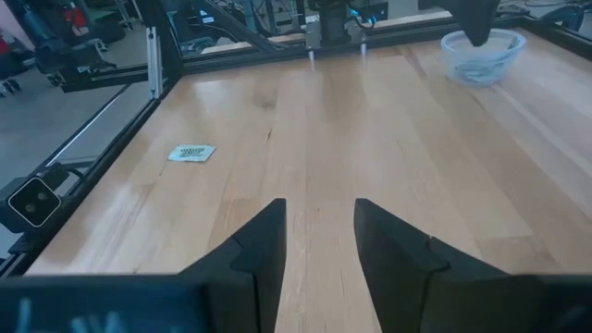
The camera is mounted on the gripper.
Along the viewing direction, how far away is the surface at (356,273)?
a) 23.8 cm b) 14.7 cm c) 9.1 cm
a

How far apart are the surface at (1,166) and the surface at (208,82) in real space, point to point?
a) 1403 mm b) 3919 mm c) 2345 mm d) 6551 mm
c

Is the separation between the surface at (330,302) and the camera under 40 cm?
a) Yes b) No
a

